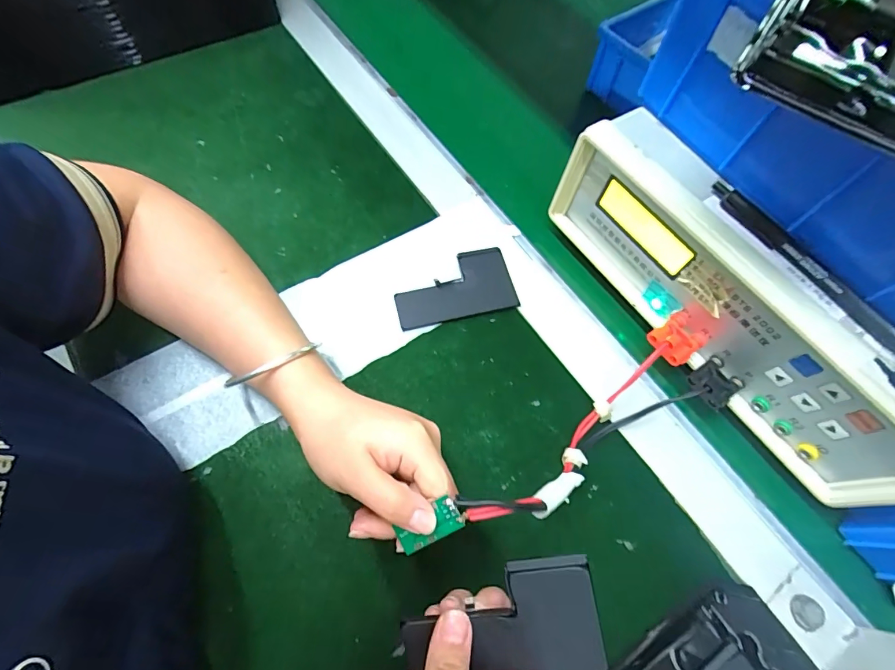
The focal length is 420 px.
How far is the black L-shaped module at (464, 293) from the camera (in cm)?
34.4
